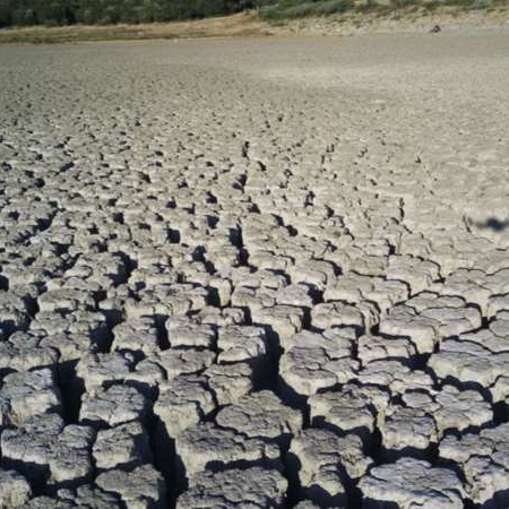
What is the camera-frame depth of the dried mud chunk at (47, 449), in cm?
169.5
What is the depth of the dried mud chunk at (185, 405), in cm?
188.4
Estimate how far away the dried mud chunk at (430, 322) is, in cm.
231.6
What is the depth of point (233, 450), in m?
1.683
